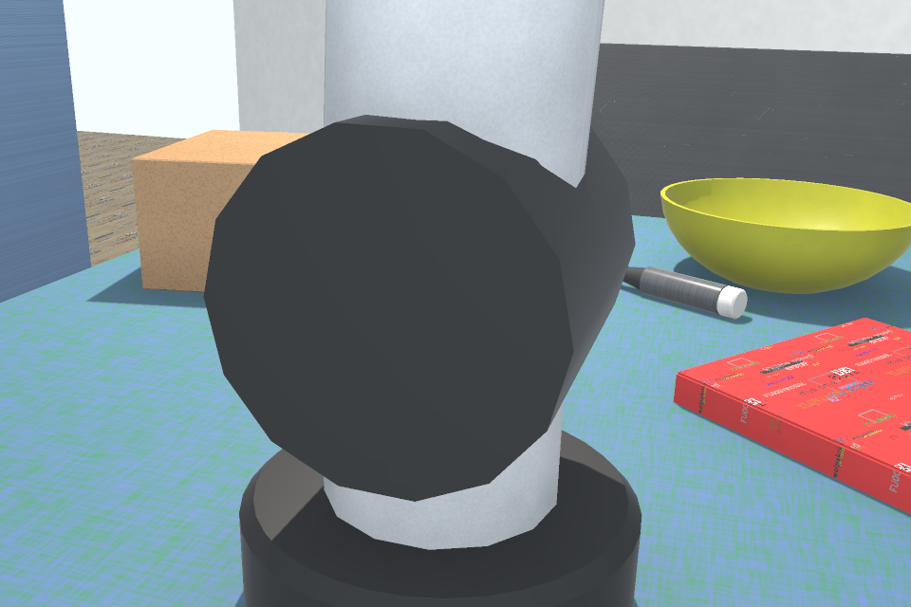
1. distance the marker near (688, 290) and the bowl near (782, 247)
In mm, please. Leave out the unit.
58
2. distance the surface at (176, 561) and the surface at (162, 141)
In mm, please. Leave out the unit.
5595
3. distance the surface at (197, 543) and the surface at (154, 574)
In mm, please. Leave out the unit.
19
